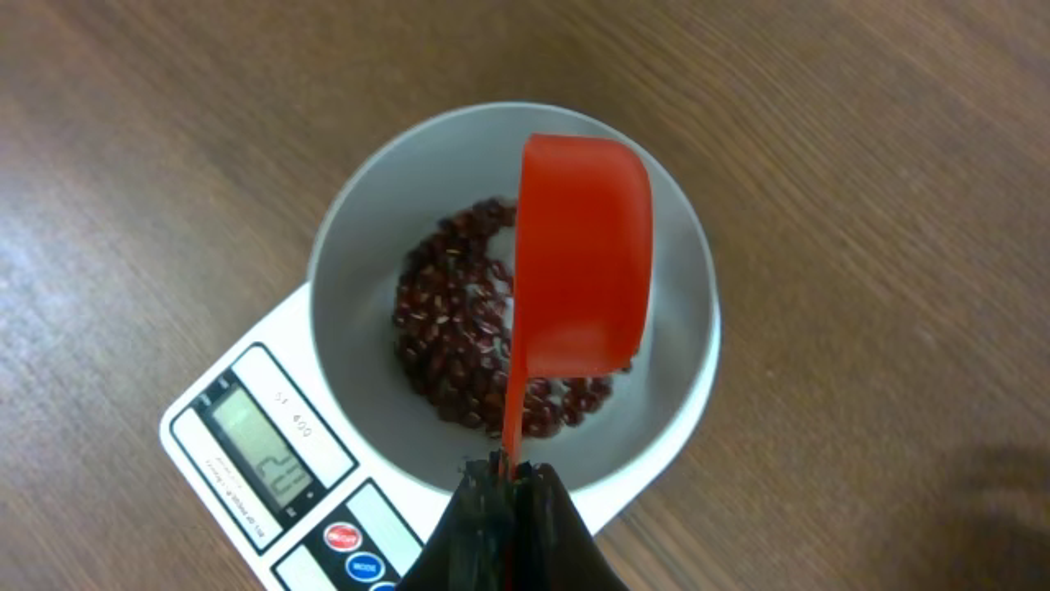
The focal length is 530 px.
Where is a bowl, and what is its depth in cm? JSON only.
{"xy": [447, 164], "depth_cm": 18.3}
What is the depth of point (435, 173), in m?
0.184
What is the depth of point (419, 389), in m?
0.192
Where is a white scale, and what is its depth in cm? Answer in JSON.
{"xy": [325, 516], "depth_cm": 21.0}
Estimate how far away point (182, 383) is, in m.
0.241
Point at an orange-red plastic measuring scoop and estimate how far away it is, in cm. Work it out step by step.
Pixel: (584, 194)
Opposite edges: (515, 299), (647, 308)
Span in the image = √((647 - 515)² + (308 - 299)²) = 132 px
Real span ≈ 2.7 cm
Distance = focal length × real span / span in the image = 530 × 2.7 / 132 = 10.8 cm
